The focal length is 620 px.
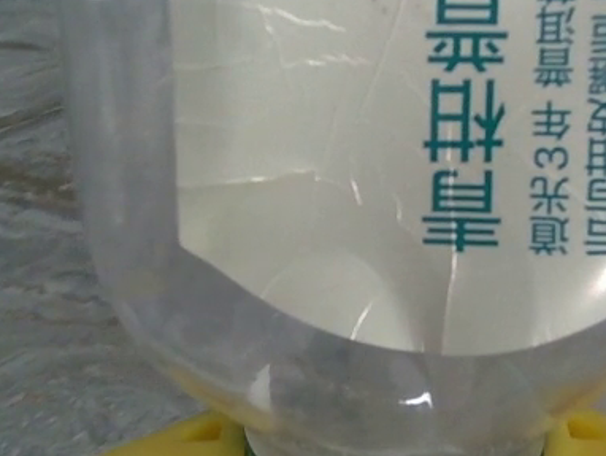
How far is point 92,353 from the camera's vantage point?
15.51 inches

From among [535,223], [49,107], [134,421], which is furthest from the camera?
[49,107]

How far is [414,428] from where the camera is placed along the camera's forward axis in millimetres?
63

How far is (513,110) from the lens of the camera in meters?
0.06

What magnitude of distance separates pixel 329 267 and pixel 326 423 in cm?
1.6

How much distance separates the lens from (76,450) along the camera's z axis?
1.177ft

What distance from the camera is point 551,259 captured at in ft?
0.20

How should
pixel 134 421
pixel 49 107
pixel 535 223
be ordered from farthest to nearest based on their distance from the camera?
pixel 49 107 > pixel 134 421 > pixel 535 223

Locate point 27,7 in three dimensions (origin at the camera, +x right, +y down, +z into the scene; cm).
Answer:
(-24.0, -19.4, 56.9)

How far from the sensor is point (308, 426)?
0.07 meters

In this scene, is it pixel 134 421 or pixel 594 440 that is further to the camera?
pixel 134 421

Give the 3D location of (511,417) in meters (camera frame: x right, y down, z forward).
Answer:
(0.022, 0.020, 0.063)

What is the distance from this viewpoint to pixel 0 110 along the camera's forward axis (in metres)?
0.49

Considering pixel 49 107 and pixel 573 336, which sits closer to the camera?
pixel 573 336

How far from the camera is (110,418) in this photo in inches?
14.68

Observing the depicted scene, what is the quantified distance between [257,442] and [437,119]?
0.04 meters

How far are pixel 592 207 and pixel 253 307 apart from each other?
3.7cm

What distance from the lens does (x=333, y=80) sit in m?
0.06

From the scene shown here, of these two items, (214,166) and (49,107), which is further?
(49,107)

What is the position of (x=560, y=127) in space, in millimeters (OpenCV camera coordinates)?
(25, -10, 59)

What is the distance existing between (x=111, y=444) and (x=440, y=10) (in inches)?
14.05

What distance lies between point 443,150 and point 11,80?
0.52 m

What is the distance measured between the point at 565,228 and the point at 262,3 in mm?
38
